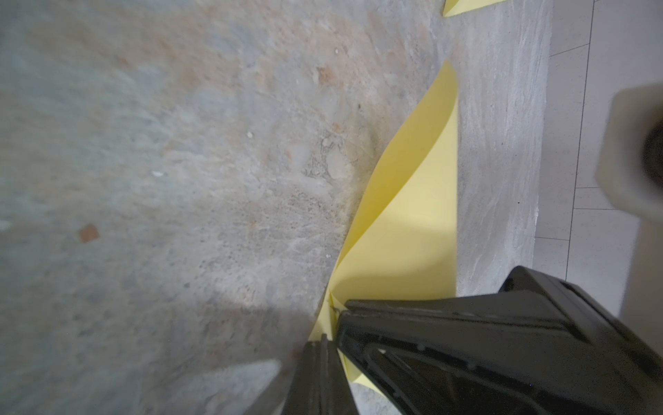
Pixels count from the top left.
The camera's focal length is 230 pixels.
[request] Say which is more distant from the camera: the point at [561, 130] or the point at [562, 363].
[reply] The point at [561, 130].
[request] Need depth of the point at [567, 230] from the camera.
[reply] 48.2 cm.
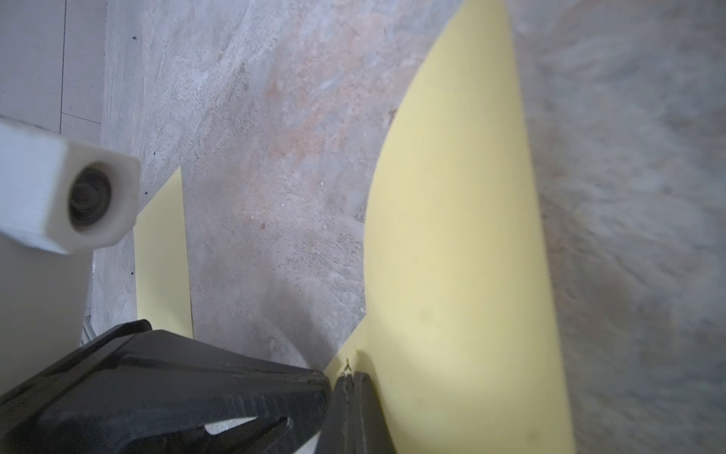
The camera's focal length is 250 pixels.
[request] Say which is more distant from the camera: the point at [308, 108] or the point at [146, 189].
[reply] The point at [146, 189].
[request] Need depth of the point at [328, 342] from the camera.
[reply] 11.2 cm.
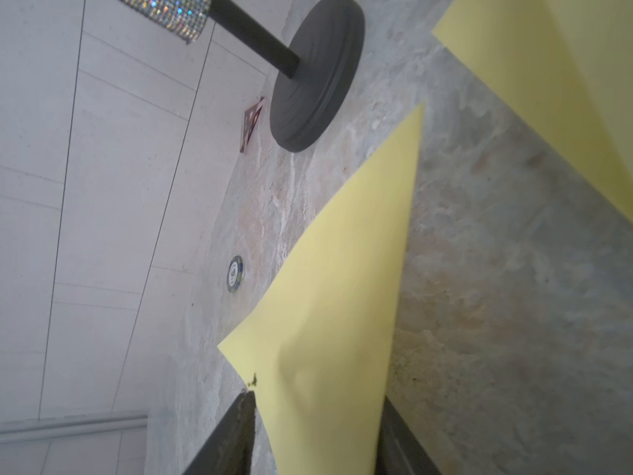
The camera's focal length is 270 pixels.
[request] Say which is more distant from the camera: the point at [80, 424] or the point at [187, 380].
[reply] The point at [80, 424].
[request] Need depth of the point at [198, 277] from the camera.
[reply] 48.0 cm.
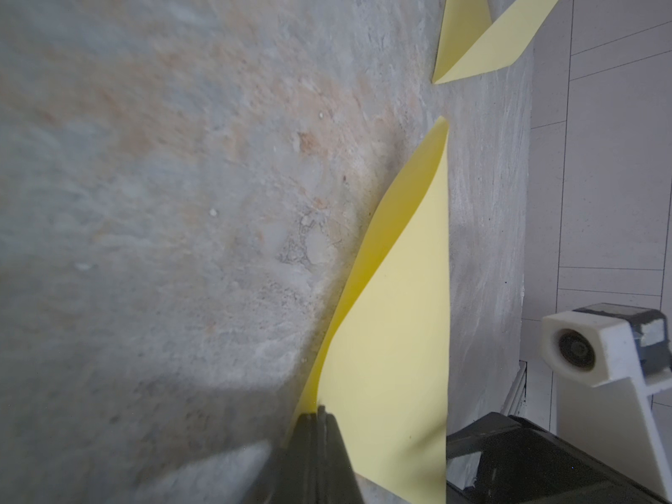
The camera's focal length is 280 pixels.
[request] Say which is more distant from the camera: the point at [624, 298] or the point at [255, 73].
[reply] The point at [624, 298].
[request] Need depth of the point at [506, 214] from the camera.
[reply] 36.1 cm.
